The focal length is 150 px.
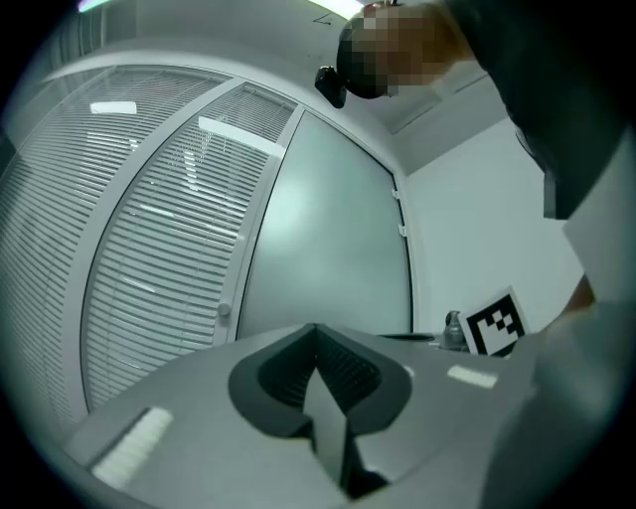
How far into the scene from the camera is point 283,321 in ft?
1.250

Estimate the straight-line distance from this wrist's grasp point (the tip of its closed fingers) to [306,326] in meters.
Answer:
0.018

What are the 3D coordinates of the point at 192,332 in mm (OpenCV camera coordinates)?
(-290, 187, 265)

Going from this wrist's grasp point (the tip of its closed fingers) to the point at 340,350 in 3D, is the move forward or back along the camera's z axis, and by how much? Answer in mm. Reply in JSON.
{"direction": "back", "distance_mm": 33}

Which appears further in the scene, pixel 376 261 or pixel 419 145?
pixel 419 145

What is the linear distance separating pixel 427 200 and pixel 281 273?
3.582 feet

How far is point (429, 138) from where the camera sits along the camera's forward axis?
41.22 inches

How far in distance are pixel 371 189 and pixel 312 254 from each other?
0.533 meters

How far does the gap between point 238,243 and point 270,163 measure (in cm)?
31.4

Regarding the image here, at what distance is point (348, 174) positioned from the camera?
68.1cm

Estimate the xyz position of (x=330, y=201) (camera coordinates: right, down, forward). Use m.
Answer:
(0.054, -0.202, 0.573)

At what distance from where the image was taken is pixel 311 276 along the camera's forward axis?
0.455m

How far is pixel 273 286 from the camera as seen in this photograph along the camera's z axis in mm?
393

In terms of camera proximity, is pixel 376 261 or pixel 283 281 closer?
pixel 283 281

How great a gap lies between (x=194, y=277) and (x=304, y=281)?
29.4cm

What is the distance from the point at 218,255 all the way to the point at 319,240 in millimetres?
310

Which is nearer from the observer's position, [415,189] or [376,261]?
[376,261]

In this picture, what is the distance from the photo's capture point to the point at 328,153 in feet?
2.136

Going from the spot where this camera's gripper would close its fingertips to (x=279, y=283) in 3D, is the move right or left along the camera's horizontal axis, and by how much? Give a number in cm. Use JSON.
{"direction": "left", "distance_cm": 11.0}

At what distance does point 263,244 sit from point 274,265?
6.9 centimetres

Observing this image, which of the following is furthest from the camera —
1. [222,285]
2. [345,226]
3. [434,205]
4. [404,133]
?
[404,133]

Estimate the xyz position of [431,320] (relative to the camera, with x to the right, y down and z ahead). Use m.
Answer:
(0.646, 0.385, 0.679)

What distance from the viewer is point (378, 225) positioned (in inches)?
27.24

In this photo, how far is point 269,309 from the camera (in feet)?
1.221

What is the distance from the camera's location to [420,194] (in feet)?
3.088

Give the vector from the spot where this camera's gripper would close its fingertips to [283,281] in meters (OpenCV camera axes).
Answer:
(-0.100, 0.029, 0.299)

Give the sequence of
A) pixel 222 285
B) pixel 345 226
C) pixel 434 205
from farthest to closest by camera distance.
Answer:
pixel 434 205
pixel 345 226
pixel 222 285
